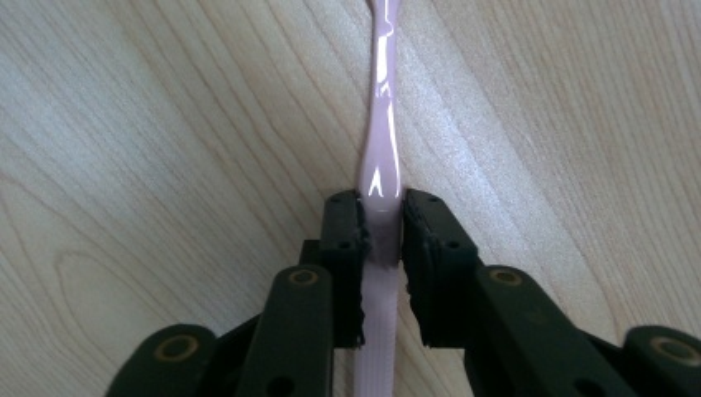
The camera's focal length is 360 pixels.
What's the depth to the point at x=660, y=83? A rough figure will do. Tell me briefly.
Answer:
It's about 10 centimeters away.
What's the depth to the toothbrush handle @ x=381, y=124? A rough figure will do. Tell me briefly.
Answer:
It's roughly 10 centimeters from the lens.
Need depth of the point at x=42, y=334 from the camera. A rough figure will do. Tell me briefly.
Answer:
Close to 11 centimeters.
